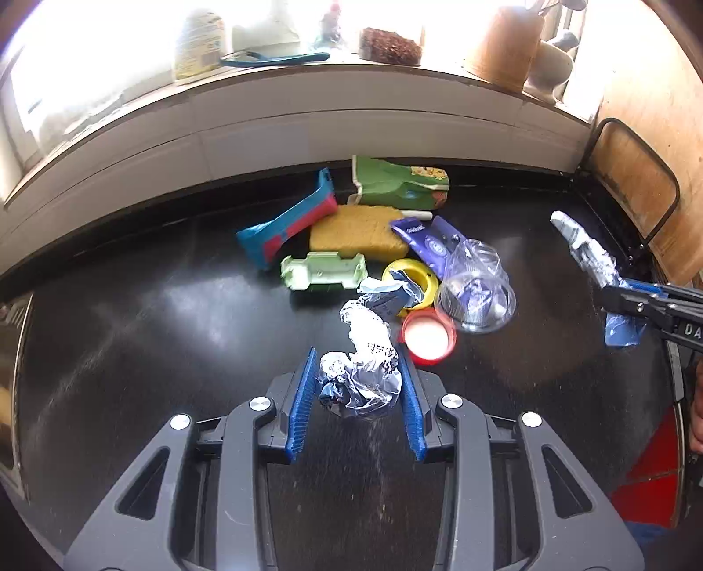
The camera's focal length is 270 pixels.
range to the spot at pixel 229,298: 0.244 m.
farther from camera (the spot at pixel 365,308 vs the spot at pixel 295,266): The spot at pixel 295,266.
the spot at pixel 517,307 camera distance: 0.257 m.
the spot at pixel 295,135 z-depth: 0.273 m.
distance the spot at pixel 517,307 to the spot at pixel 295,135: 0.316 m.
